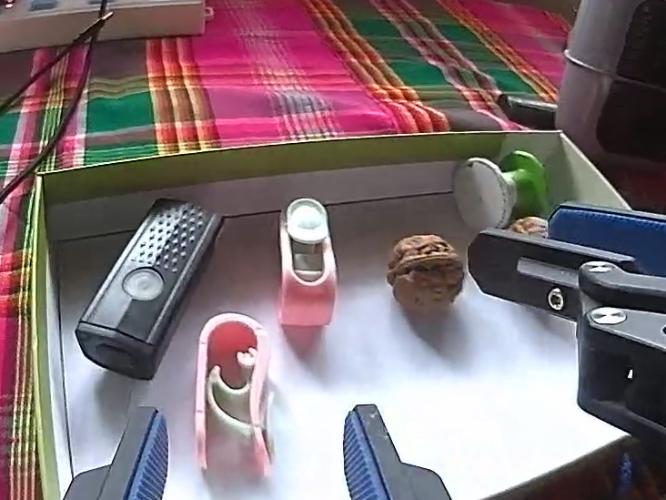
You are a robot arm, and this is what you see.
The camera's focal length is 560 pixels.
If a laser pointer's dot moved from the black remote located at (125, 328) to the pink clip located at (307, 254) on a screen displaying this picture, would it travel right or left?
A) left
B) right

B)

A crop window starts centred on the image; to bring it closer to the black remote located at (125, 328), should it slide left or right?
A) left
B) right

A)

